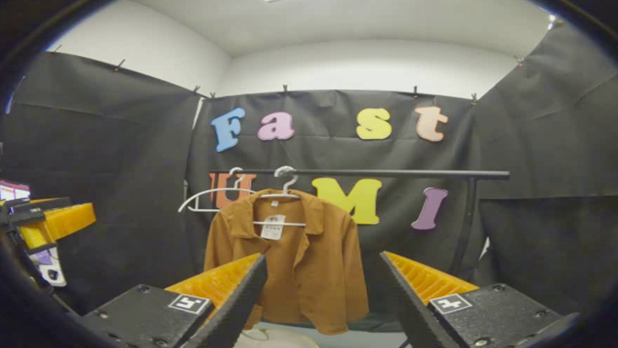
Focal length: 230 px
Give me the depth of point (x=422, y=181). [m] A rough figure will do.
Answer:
1.02 meters
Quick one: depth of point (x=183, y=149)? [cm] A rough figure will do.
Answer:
130 centimeters
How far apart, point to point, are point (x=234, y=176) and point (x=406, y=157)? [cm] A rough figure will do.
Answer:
101 centimeters
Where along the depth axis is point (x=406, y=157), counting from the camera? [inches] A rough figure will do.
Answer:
42 inches
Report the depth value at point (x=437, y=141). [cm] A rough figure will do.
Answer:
105 centimeters
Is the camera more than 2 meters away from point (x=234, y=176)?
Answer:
no
